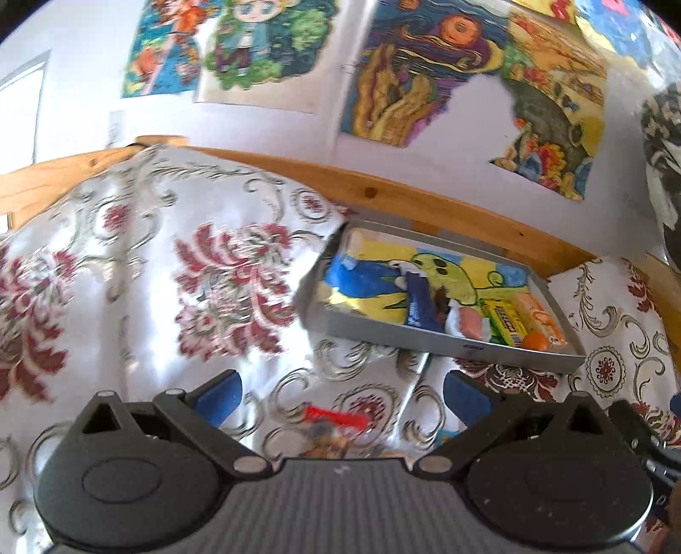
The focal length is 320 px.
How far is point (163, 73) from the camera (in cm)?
48.0
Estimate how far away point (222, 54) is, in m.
0.46
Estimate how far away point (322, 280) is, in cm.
35.4
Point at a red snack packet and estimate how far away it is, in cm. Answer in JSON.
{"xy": [336, 420], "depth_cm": 27.2}
